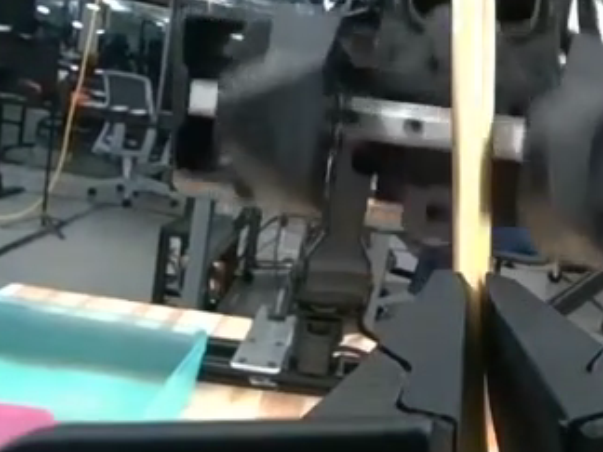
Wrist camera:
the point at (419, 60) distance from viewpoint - 0.2 m
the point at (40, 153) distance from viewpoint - 4.8 m
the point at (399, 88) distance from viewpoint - 0.2 m
